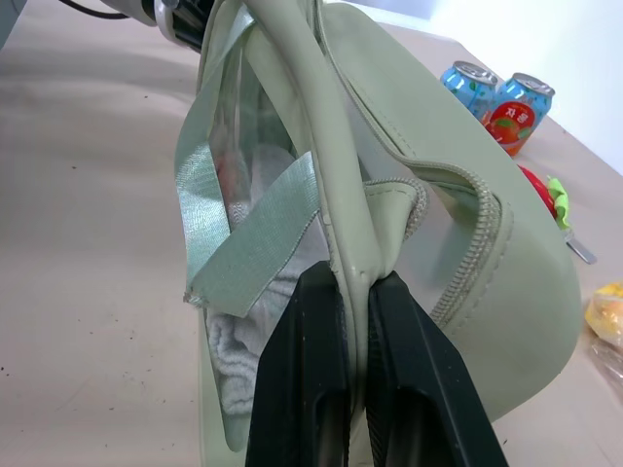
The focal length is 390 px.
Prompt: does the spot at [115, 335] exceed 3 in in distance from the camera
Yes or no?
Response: yes

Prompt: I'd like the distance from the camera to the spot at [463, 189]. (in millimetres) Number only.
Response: 93

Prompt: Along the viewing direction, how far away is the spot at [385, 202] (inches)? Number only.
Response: 3.5

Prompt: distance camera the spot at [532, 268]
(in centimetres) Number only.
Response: 8.8

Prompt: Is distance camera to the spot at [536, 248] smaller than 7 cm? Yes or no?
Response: no

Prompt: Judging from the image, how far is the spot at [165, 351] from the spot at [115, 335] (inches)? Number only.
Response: 1.1

